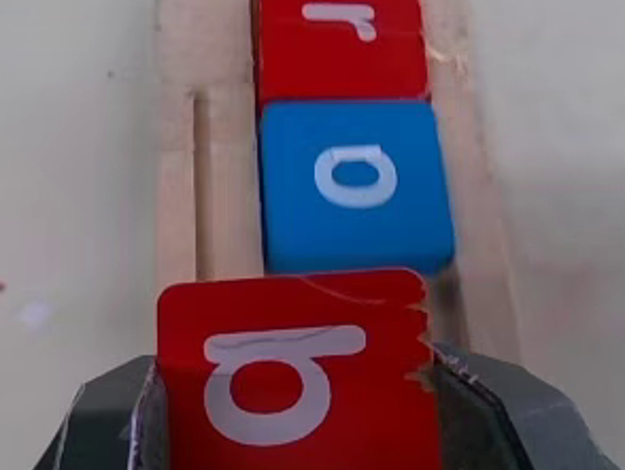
- Estimate depth: the surface at [381, 456]. Use a full sentence.
- The surface at [381, 456] lies at roughly 9 centimeters from the camera.
- Tell me the distance from the viewpoint to the surface at [604, 345]. Use a full sentence.
- From where the picture was taken, the surface at [604, 345] is about 14 centimeters away.
- How far is the surface at [500, 430] from where the picture was taken? Use a full sentence.
- The surface at [500, 430] has a depth from the camera of 8 centimeters.
